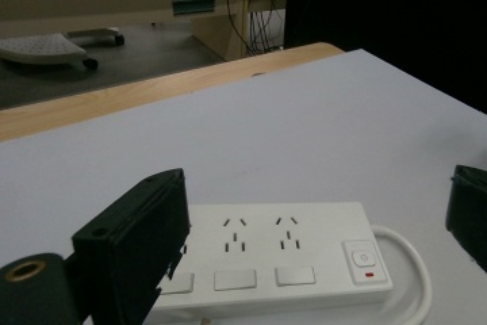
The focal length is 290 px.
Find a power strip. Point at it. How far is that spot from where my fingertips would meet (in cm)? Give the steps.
Where the fingertips would meet: pixel (312, 182), depth: about 11.4 cm
Power strip: pixel (279, 257), depth: about 22.8 cm
Forward = object depth - fingertip depth = 22.8 - 11.4 = 11.4 cm
Right of the fingertips: about -1.6 cm
Down from the fingertips: about 6.7 cm
Straight-line distance = sqrt(forward^2 + right^2 + down^2) = sqrt(11.4^2 + (-1.6)^2 + 6.7^2) = 13.3 cm
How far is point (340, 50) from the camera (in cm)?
65.9
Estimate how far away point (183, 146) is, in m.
0.340
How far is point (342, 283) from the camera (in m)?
0.220
